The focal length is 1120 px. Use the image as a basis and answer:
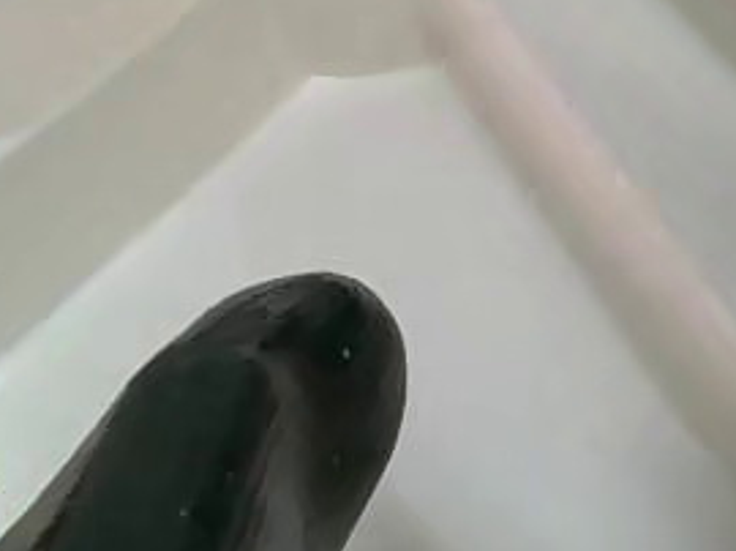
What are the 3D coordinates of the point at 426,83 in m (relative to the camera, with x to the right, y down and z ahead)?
(0.011, -0.035, 0.204)

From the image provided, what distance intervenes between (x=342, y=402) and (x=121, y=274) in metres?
0.108

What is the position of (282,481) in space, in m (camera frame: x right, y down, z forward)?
(-0.005, 0.013, 0.074)

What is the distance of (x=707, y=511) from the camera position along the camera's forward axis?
0.130 m

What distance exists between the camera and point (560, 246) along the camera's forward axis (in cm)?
16.6

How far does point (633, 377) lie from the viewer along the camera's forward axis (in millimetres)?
145

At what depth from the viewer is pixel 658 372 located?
14.3 cm

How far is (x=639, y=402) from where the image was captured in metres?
0.142

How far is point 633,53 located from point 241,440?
146 mm

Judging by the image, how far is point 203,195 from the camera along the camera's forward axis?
0.199m

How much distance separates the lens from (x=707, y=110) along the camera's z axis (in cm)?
17.8

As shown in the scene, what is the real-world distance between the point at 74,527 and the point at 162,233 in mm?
131

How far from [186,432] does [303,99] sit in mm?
145

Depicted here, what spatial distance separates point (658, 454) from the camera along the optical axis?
0.136 meters

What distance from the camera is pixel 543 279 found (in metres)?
0.163

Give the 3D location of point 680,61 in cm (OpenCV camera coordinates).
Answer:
(5.5, -3.8, 19.0)
